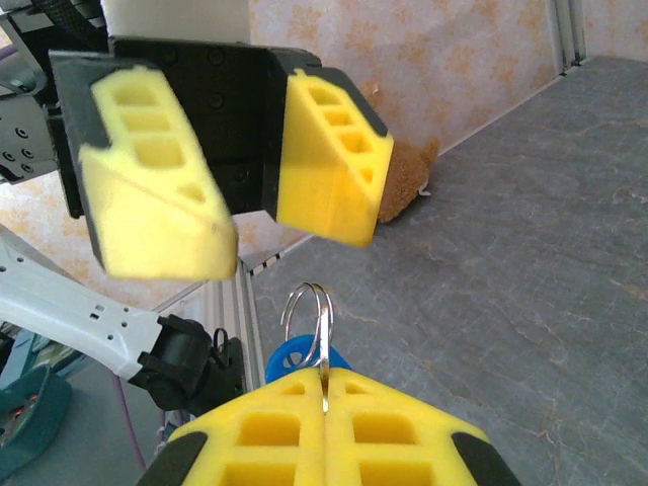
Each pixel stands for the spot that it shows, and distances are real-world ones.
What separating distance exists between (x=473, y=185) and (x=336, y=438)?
0.57 m

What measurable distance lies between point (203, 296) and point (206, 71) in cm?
65.7

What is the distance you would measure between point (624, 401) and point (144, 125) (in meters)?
0.39

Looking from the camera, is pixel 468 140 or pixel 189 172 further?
pixel 468 140

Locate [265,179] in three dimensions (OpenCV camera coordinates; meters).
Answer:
(-0.026, -0.025, 0.168)

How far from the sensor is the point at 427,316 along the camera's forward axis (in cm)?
46.5

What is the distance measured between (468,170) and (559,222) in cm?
18.4

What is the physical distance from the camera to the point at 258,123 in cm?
15.8

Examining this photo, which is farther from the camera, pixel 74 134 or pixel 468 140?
pixel 468 140

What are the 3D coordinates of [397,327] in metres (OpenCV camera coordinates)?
(0.083, 0.105, 0.475)

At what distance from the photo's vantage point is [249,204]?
17.3 centimetres

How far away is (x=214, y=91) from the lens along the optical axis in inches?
5.63

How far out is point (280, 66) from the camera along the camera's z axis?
0.14 metres

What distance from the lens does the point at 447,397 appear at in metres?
0.39

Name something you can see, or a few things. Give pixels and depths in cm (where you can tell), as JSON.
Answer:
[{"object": "flat silver key", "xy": [324, 378], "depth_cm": 8.4}, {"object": "silver keyring", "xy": [306, 313]}]

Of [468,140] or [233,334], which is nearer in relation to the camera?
[233,334]

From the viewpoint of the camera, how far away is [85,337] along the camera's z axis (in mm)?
393

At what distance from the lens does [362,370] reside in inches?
17.98
